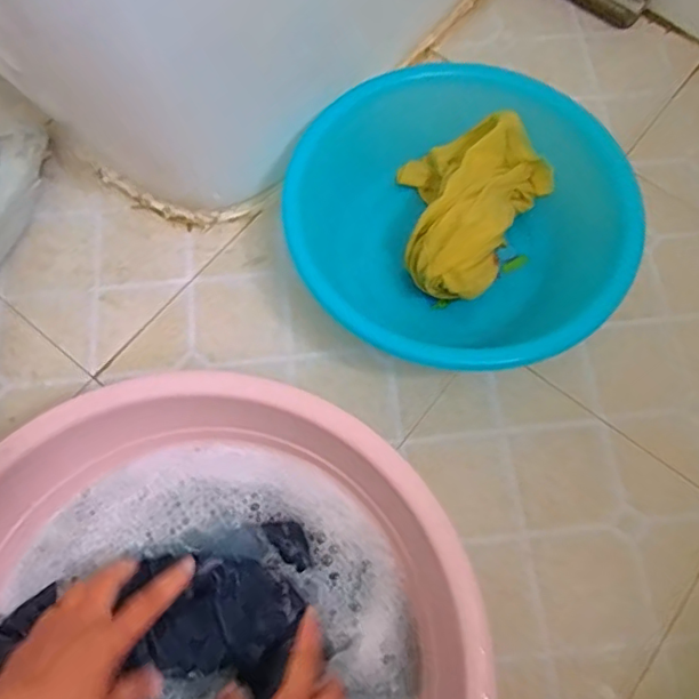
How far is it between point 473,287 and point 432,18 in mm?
425

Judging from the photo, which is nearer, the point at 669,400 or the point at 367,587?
the point at 367,587

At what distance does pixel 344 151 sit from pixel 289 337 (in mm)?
223

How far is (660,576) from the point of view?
628 mm

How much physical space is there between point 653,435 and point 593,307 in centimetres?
17.3

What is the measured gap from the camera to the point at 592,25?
2.942 feet

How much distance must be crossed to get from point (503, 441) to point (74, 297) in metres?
0.501

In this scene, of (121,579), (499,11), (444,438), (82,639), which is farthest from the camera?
(499,11)

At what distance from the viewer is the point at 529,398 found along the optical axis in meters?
0.692

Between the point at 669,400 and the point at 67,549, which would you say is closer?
the point at 67,549

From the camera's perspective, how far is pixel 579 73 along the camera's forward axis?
0.865 m

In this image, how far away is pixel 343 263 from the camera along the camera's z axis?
27.66 inches

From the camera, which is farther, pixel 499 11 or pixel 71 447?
pixel 499 11

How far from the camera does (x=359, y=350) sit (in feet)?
2.311

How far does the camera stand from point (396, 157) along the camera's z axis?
2.534ft

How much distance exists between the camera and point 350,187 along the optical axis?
74.1cm

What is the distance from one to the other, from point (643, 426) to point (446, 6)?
60.6 cm

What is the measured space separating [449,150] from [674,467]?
432mm

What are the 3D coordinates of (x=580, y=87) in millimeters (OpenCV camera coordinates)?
(307, -348, 859)

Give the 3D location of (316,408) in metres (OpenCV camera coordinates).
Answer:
(-0.026, 0.046, 0.511)

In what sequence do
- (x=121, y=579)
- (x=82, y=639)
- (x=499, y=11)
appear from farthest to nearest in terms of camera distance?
(x=499, y=11)
(x=121, y=579)
(x=82, y=639)

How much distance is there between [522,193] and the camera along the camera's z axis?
747 millimetres

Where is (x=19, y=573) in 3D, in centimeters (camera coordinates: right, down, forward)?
(-27.0, 18.4, 52.9)
